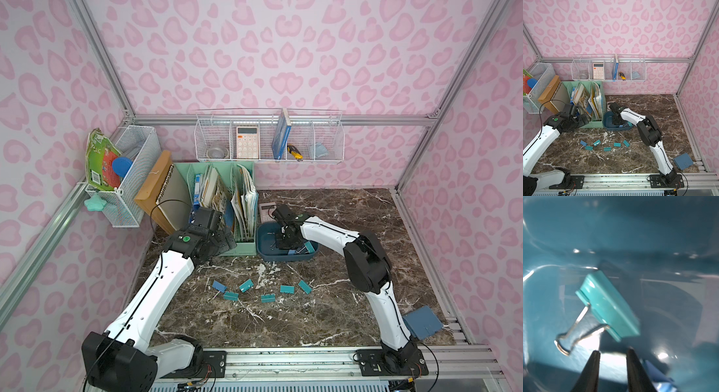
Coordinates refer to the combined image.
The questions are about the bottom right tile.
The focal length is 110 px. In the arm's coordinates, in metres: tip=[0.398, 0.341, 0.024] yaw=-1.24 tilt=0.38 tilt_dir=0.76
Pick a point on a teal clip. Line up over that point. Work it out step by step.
Teal clip: at (609, 304)
Where the gripper would land: (613, 352)
Offset right in the picture ≈ -0.003 m
Offset up in the picture ≈ 0.043 m
Picture right, in the arm's axes = (cos(yaw), sin(yaw)) = (cos(-1.24), sin(-1.24)) = (0.325, -0.946)
Picture up, in the arm's axes = (-sin(yaw), cos(yaw)) = (0.946, 0.325)
Move = offset right × picture right + offset up × picture up = -0.003 × (0.325, -0.946) + 0.043 × (0.946, 0.325) = (0.040, 0.017) m
Target = tip + move = (0.398, 0.341) + (0.040, 0.017) = (0.438, 0.358) m
Distance to move = √(0.040² + 0.017²) = 0.043 m
Lined up to begin with (within 0.02 m)? 0.043 ≥ 0.02, so no
